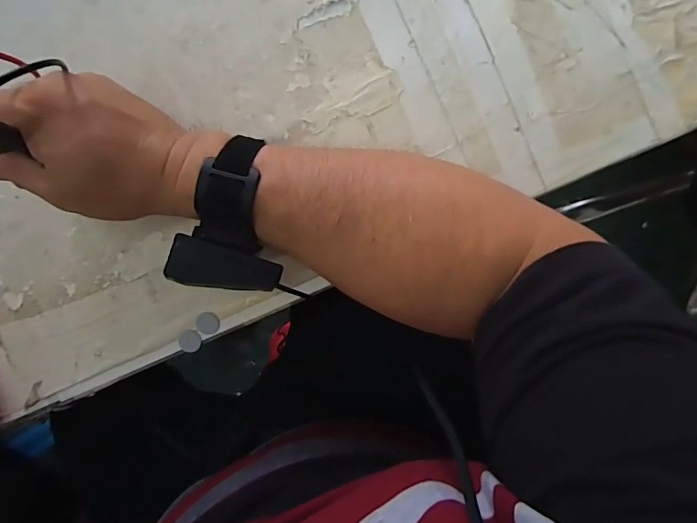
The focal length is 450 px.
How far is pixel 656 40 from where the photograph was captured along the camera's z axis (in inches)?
11.77

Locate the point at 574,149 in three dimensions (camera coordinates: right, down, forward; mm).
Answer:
(157, -78, 313)

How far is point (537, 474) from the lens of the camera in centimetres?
19.5

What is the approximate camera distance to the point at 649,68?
0.302m

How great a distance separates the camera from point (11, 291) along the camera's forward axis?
36.0cm

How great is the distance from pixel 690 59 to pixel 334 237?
26.7 cm

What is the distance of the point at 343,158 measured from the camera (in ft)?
0.888

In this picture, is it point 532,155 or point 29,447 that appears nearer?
point 532,155

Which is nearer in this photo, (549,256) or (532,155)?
(549,256)

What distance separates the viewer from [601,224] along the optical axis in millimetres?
1046

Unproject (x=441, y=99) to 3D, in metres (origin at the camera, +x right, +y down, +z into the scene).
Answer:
(0.065, -0.113, 0.313)

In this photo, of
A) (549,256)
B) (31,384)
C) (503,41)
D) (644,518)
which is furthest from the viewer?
(31,384)

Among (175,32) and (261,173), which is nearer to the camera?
(261,173)

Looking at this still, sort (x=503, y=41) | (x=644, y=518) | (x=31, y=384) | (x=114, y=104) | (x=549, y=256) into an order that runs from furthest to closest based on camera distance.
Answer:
(x=31, y=384) → (x=503, y=41) → (x=114, y=104) → (x=549, y=256) → (x=644, y=518)

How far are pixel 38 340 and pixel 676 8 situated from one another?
1.709ft

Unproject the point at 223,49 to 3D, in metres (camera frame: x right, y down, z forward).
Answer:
(-0.089, -0.152, 0.323)

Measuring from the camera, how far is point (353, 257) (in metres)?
0.262

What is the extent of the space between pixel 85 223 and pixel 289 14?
0.724 feet

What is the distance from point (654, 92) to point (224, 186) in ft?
0.952

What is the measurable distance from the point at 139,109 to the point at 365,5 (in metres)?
0.168

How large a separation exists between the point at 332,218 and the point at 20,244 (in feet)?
0.883

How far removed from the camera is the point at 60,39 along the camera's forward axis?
1.116ft

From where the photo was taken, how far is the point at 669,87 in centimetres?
30.2
